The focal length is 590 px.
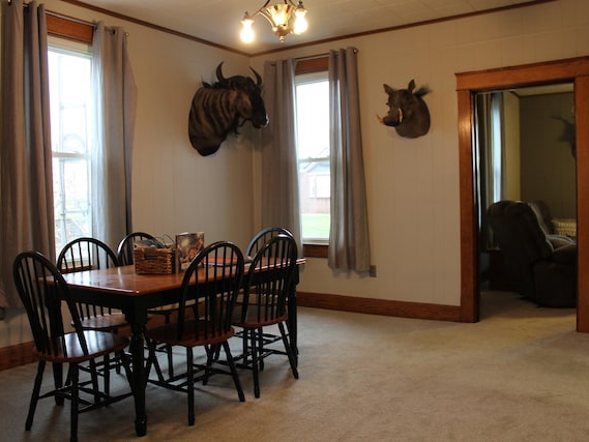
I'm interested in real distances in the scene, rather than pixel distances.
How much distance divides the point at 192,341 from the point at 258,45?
371 centimetres

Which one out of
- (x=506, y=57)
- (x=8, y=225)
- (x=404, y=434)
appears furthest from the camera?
(x=506, y=57)

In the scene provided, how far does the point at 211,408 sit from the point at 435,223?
2874 millimetres

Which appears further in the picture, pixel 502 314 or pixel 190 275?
pixel 502 314

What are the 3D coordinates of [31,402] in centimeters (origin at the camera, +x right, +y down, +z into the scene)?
(-134, 92, 299)

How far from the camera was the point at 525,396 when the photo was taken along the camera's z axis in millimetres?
3331

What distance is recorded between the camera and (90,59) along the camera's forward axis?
4.56 m

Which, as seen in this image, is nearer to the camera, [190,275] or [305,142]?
[190,275]

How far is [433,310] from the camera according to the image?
534cm

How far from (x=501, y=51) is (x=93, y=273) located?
3670 mm

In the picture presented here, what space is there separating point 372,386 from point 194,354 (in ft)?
4.64

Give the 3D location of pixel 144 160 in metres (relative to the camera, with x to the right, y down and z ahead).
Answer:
(-1.28, -0.51, 5.03)

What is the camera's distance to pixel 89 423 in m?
3.04

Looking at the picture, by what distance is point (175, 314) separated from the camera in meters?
4.93

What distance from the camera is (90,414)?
317 cm

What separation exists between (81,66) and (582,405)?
407 centimetres

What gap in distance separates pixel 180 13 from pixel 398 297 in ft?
10.3

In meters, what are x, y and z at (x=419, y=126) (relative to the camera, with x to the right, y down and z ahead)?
(1.11, -0.83, 5.27)

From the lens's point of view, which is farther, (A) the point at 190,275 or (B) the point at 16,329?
(B) the point at 16,329

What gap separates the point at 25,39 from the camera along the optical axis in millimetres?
3974

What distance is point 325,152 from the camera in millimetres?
5943

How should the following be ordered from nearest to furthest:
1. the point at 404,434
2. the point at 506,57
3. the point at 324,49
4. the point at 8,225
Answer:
the point at 404,434, the point at 8,225, the point at 506,57, the point at 324,49

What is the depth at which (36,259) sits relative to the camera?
270 centimetres
